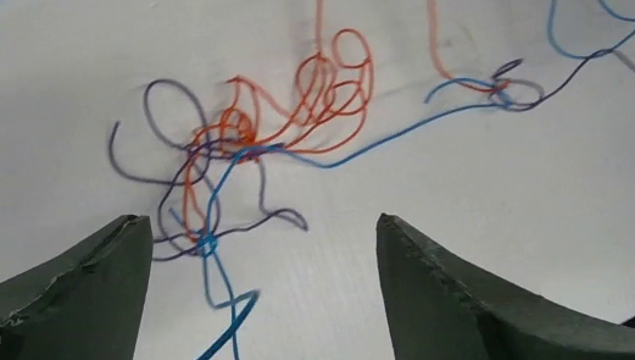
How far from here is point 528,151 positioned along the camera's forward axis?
1.230ft

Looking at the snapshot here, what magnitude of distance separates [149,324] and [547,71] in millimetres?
309

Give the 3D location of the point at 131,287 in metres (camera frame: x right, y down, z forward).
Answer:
(-0.045, 0.026, 0.125)

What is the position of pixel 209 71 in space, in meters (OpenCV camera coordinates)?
(-0.063, -0.062, 0.297)

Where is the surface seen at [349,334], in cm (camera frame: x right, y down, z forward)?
(1.9, 9.6, 33.5)

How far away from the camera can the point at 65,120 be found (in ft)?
0.891

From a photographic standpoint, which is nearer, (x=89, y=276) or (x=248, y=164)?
(x=89, y=276)

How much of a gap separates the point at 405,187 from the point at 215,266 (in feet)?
0.425

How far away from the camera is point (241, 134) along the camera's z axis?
306 millimetres

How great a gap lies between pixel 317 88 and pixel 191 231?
0.113m

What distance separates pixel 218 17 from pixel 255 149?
0.258 ft

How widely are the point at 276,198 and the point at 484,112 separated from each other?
153 millimetres

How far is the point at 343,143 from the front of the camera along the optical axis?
12.90 inches

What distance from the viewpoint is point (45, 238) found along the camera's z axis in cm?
27.1

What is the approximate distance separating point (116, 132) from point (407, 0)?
19.7cm

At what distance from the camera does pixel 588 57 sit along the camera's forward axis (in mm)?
389

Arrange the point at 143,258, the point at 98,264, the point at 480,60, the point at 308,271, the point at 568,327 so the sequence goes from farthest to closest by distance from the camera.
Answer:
the point at 480,60 > the point at 308,271 > the point at 143,258 > the point at 98,264 > the point at 568,327

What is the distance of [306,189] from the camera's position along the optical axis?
1.054ft

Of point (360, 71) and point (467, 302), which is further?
point (360, 71)

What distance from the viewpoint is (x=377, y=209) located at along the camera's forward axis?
33.8 centimetres

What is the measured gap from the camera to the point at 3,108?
261 millimetres

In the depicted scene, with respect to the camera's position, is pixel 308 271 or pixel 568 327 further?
pixel 308 271

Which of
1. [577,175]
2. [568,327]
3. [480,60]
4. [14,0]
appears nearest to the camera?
[568,327]
